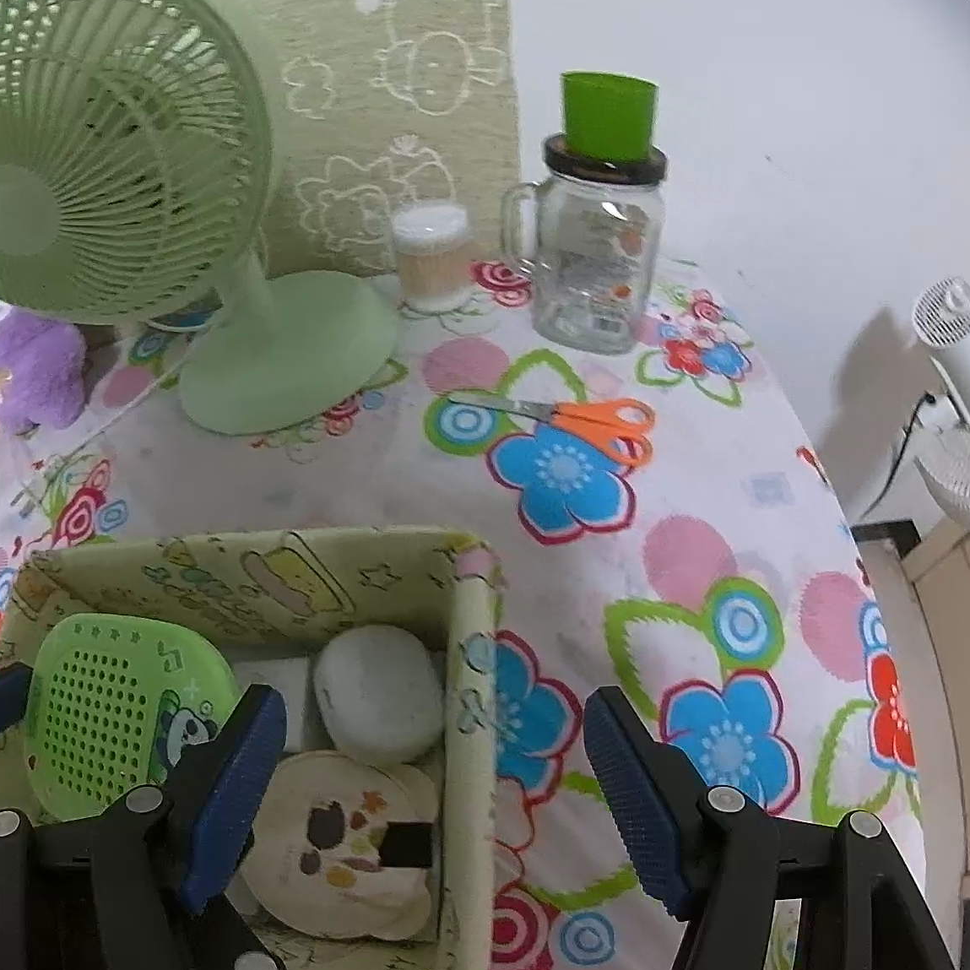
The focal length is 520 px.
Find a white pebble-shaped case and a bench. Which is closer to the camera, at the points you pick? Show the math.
White pebble-shaped case: pixel (379, 692), depth ≈ 18.2 cm
Bench: pixel (691, 506), depth ≈ 26.3 cm
Compare the depths: 18.2 < 26.3
Closer: white pebble-shaped case
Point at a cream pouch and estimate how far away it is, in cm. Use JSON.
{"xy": [345, 861], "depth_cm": 16.5}
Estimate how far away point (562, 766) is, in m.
0.211
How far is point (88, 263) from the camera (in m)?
0.164
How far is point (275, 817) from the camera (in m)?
0.173
